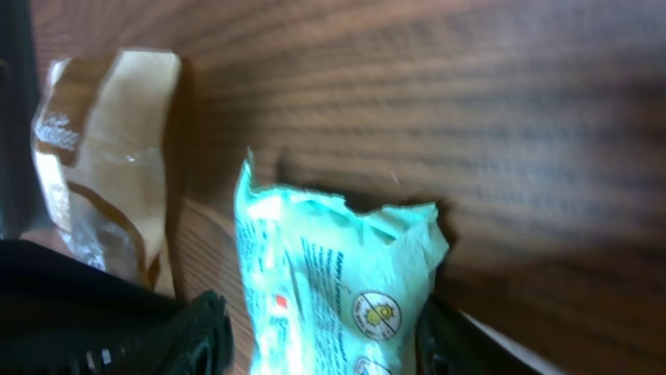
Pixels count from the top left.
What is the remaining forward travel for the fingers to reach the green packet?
0.5 centimeters.
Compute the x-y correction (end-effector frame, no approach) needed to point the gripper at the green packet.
Right by 0.3 centimeters / up by 1.2 centimeters.
